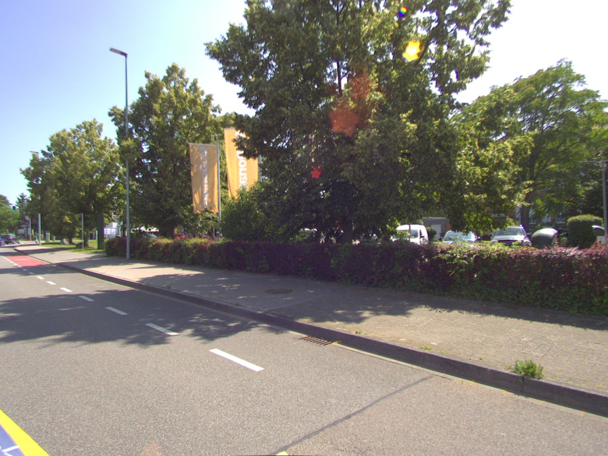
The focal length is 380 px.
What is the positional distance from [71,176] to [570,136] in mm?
42859

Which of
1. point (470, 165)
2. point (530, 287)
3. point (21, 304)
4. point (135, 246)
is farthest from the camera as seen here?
point (135, 246)

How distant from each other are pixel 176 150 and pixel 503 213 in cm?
1427

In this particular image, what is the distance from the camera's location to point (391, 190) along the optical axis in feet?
30.1

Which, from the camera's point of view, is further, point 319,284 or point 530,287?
point 319,284

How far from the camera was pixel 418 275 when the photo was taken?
26.2ft

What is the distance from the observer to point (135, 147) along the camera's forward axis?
17634 mm

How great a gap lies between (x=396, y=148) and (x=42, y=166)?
31986 millimetres

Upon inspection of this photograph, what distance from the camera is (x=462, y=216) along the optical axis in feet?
31.9

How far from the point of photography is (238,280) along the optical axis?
10037 millimetres

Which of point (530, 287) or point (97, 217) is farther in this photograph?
point (97, 217)

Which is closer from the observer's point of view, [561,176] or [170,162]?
[170,162]

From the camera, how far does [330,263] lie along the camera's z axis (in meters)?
9.47

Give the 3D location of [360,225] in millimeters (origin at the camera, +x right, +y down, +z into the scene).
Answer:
(2011, -69, 13771)

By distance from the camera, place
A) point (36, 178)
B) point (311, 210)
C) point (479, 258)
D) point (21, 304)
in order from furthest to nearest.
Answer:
point (36, 178), point (311, 210), point (21, 304), point (479, 258)

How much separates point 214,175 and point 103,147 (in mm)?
16309

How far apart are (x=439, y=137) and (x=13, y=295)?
1100 cm

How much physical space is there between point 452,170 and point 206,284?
6.53m

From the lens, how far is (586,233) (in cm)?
2441

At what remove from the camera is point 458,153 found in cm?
922

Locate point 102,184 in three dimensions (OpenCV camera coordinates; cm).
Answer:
(-1713, -361, 3115)

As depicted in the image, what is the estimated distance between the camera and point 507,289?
6756 mm

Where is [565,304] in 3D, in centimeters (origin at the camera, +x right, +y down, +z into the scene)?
(407, 115, 618)
